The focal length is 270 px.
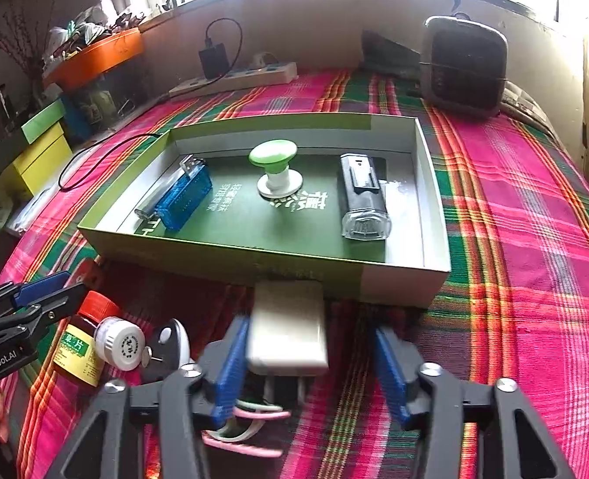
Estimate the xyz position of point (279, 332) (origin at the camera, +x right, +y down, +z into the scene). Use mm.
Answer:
(-7, 38, 107)

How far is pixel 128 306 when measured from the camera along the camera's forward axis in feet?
0.493

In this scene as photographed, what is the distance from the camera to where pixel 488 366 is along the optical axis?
0.096 metres

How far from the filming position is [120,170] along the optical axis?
0.291 meters

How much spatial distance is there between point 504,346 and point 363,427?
8.4 cm

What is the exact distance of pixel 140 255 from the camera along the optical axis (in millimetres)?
153

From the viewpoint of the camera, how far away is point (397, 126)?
0.195 m

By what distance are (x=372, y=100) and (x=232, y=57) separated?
0.359 metres

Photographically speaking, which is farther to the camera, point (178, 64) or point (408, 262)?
point (178, 64)

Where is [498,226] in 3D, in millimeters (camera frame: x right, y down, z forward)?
(144, -11, 150)

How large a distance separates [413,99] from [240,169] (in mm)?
270

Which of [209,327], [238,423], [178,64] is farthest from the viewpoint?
[178,64]

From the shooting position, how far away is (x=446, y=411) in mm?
52

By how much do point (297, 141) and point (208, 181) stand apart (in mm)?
85

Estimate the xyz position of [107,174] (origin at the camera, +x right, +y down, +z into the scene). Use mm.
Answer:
(-256, -91, 295)

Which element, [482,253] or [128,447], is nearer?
[128,447]

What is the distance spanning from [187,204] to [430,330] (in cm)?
18.1

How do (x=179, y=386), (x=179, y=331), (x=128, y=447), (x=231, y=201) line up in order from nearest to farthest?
1. (x=128, y=447)
2. (x=179, y=386)
3. (x=179, y=331)
4. (x=231, y=201)

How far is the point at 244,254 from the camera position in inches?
4.77

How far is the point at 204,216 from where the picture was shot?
0.632 feet

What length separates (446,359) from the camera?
0.343 ft

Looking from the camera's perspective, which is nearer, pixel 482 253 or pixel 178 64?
pixel 482 253

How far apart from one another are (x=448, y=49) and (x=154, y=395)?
0.399 m
